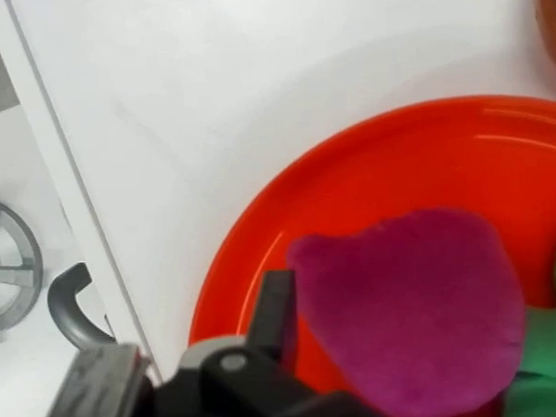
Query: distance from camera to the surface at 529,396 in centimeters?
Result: 20.5 centimeters
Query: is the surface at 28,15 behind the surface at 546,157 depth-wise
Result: yep
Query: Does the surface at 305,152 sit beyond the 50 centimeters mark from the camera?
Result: nope
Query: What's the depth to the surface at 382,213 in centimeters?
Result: 21.8 centimeters
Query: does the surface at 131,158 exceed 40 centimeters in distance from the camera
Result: nope
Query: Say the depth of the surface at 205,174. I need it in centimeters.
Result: 23.1 centimeters
